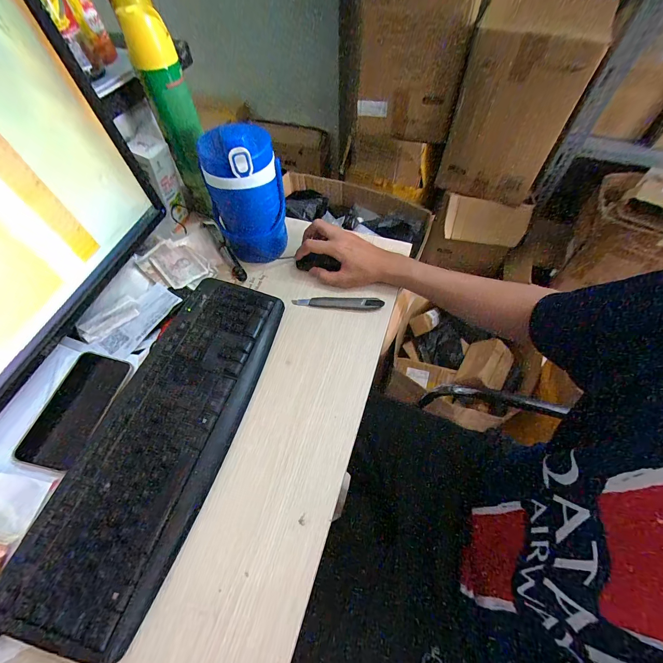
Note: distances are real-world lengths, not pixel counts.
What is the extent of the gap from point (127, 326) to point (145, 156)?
10.73 inches

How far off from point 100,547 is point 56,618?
5.9cm

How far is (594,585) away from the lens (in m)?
0.257

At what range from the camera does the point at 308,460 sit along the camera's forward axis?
415 millimetres

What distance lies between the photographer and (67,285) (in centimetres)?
40.6

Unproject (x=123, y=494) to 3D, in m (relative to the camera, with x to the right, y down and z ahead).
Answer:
(-0.237, 0.185, 0.363)

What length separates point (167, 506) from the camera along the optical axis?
0.369 m

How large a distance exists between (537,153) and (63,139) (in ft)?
3.846

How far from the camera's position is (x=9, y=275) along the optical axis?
1.136 ft

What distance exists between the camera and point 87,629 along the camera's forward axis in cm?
30.2

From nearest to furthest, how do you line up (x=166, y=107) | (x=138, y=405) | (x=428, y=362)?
(x=138, y=405)
(x=166, y=107)
(x=428, y=362)

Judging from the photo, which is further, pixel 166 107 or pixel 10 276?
pixel 166 107

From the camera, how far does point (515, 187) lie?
1081 millimetres

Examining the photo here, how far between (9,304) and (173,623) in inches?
14.94

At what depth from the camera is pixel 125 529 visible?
1.143ft

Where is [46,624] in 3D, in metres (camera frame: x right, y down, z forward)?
(-0.269, 0.276, 0.301)

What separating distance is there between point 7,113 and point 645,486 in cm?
70.2

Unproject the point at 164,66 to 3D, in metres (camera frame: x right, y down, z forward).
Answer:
(-0.245, -0.390, 0.468)

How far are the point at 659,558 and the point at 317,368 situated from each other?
1.246 feet

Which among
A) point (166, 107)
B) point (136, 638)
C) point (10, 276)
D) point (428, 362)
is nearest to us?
point (136, 638)

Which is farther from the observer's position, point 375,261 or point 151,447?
point 375,261

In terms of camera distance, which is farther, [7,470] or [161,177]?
[161,177]

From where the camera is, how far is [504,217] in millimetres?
1173
